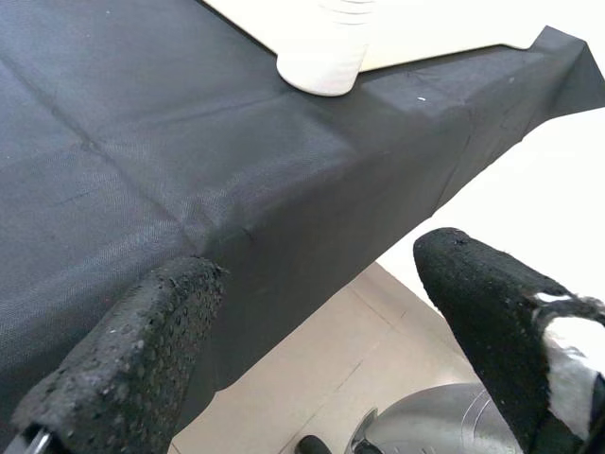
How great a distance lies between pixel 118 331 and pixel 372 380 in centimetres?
93.0

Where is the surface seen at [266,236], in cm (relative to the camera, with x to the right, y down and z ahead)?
(-2.0, 0.6, 20.1)

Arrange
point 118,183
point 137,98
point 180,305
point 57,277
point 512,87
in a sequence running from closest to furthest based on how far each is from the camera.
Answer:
point 180,305
point 57,277
point 118,183
point 137,98
point 512,87

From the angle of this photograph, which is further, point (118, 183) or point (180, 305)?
point (118, 183)

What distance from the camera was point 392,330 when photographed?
100.3 centimetres

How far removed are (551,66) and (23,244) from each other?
59.7 cm

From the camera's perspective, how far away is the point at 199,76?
265 millimetres

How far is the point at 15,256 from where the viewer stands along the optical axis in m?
0.148

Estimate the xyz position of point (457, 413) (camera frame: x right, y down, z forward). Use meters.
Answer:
(0.134, 0.165, 0.336)

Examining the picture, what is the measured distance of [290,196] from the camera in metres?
0.210

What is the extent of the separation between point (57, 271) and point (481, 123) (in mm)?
376

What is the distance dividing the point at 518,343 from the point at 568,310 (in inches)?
0.40

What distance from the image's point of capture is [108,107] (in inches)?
8.74

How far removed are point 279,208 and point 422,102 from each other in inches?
7.36

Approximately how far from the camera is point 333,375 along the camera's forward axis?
887 millimetres

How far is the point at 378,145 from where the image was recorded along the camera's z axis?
26.3 cm

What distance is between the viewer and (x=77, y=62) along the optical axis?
24.5cm

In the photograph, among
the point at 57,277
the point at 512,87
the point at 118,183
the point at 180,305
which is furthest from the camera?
the point at 512,87

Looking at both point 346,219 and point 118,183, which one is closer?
point 118,183

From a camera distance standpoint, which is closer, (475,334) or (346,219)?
(475,334)

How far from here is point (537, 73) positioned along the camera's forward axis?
463 millimetres

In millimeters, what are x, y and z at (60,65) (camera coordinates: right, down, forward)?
(-153, -100, 238)

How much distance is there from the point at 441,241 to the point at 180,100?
8.06 inches
